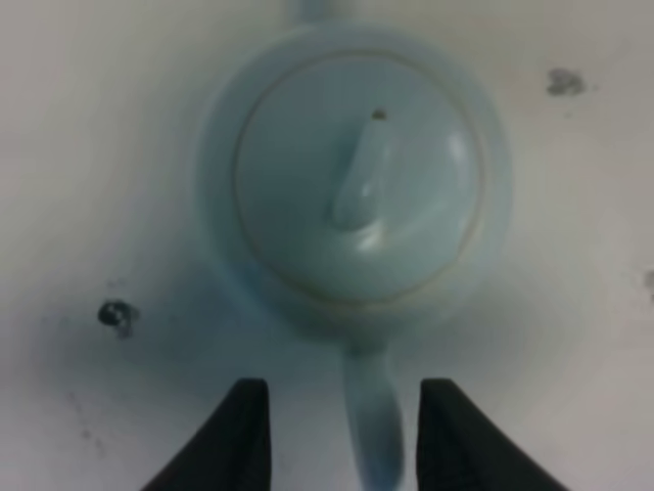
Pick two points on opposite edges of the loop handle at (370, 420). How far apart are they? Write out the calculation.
Real span ~ 1.7 cm
Edges: (348, 424), (401, 415)
Span in pixels = sqrt((401 - 348)**2 + (424 - 415)**2) = 54 px
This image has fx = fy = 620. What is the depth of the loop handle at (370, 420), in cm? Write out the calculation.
Distance from the camera = focal length * real span / span in pixels = 620 * 1.7 / 54 = 19.5 cm
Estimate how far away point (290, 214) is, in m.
0.189
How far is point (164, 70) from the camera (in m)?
0.184
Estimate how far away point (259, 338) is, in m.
0.190
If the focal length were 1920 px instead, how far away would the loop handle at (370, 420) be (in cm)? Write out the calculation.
Distance from the camera = focal length * real span / span in pixels = 1920 * 1.7 / 54 = 60.4 cm
